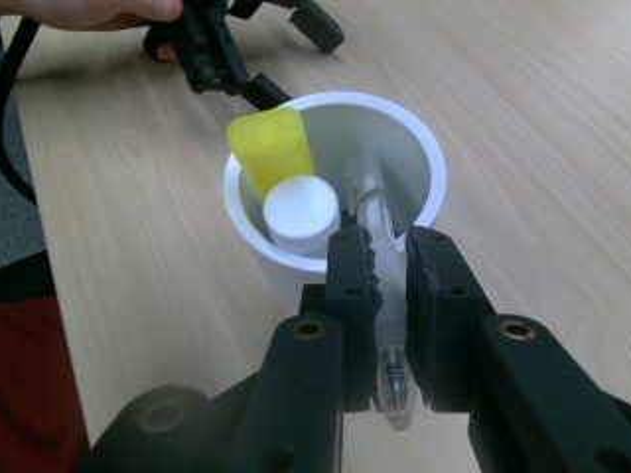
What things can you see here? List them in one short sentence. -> I can see a white cup, a clear pen, a yellow object, a white round-topped object, black gripper parts, a hand, a black cable and a wooden table.
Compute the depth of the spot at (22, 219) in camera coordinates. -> 112.4 cm
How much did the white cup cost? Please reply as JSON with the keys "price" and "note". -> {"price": null, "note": "The price can't be told from the photo."}
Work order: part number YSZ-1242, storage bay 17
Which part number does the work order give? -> YSZ-1242
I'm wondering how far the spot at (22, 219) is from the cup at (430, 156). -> 123.4 cm
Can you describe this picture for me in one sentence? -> A black gripper holds a clear pen over a white cup containing a yellow item and a white-capped item on a light wood table, with a hand and another black device behind it.
